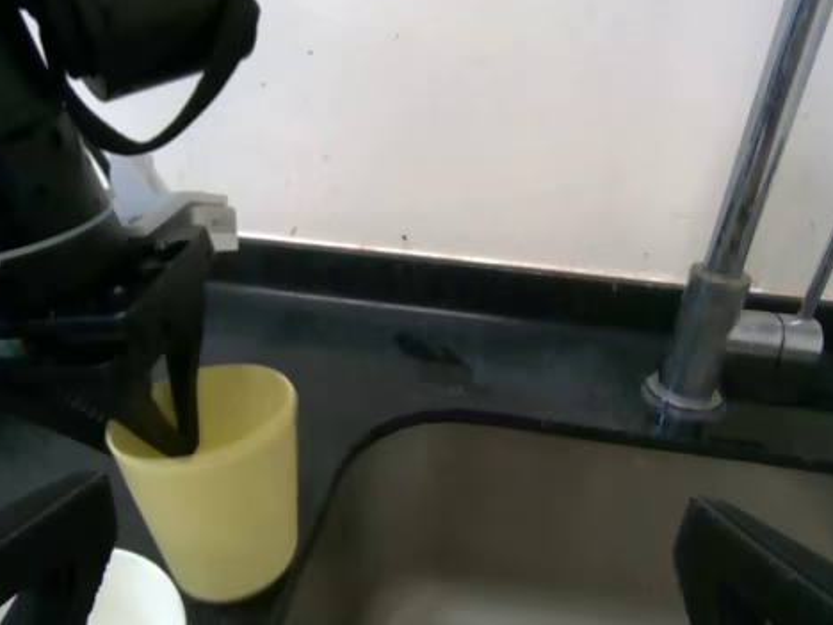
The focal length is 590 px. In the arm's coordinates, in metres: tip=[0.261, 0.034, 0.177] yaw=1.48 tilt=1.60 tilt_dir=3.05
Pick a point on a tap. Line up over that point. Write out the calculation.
Tap: pixel (680, 387)
Spot straight below the gripper: below the picture
Error right in the picture ≈ 0.190 m
Error up in the picture ≈ 0.258 m
Picture right, in the arm's axes = (cos(yaw), sin(yaw)) = (cos(1.48), sin(1.48)) = (0.091, 0.996)
Picture up, in the arm's axes = (-sin(yaw), cos(yaw)) = (-0.996, 0.091)
Move = error right × picture right + error up × picture up = 0.190 × (0.091, 0.996) + 0.258 × (-0.996, 0.091) = (-0.240, 0.213) m
Goal = tip + move = (0.261, 0.034) + (-0.240, 0.213) = (0.021, 0.247) m
Length of the move = √((-0.240)² + 0.213²) = 0.321 m
Lined up before moving (within 0.02 m)? 0.321 ≥ 0.02, so no
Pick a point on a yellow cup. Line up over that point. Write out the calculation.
Yellow cup: pixel (214, 497)
Spot straight below the gripper: below the picture
Error right in the picture ≈ -0.070 m
Error up in the picture ≈ 0.090 m
Picture right, in the arm's axes = (cos(yaw), sin(yaw)) = (cos(1.48), sin(1.48)) = (0.091, 0.996)
Picture up, in the arm's axes = (-sin(yaw), cos(yaw)) = (-0.996, 0.091)
Move = error right × picture right + error up × picture up = -0.070 × (0.091, 0.996) + 0.090 × (-0.996, 0.091) = (-0.096, -0.062) m
Goal = tip + move = (0.261, 0.034) + (-0.096, -0.062) = (0.165, -0.028) m
Length of the move = √((-0.096)² + (-0.062)²) = 0.114 m
Lined up before moving (within 0.02 m)? 0.114 ≥ 0.02, so no
